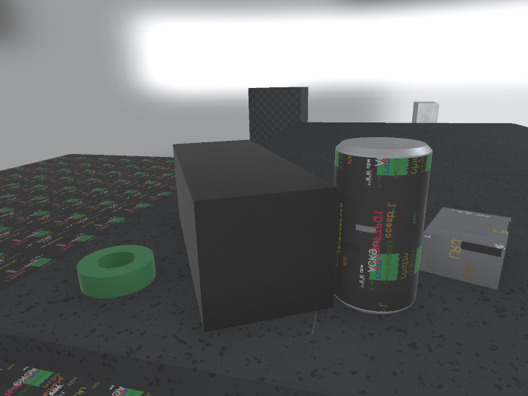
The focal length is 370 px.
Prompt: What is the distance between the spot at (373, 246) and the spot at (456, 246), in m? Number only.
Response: 0.103

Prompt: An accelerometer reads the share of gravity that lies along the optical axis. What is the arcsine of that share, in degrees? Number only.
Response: 17

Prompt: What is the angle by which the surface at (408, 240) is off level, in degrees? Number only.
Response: 90

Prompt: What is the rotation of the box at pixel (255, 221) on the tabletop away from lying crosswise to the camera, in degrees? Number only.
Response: 74

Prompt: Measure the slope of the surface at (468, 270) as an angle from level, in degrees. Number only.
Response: 90

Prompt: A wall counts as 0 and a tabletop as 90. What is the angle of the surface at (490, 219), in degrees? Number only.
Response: 90

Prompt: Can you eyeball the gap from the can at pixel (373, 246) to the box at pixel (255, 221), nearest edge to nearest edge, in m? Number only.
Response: 0.006

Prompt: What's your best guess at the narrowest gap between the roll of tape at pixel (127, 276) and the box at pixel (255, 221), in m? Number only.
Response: 0.031

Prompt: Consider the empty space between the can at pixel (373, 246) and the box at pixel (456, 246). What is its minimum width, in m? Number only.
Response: 0.031

